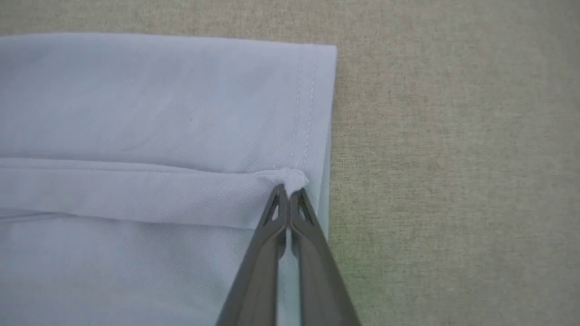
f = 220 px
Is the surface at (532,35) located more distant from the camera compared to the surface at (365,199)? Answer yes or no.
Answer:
Yes
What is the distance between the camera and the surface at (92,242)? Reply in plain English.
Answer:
The distance from the camera to the surface at (92,242) is 0.105m.
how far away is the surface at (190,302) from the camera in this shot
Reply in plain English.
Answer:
The surface at (190,302) appears at a camera distance of 0.103m.
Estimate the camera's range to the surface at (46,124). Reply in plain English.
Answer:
In camera coordinates, the surface at (46,124) has a depth of 0.112m.
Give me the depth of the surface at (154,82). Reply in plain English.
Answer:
In camera coordinates, the surface at (154,82) has a depth of 0.117m.
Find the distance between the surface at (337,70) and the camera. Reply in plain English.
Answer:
The estimated depth of the surface at (337,70) from the camera is 0.126m.
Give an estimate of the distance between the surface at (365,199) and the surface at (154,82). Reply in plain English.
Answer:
The surface at (365,199) and the surface at (154,82) are 0.127m apart.
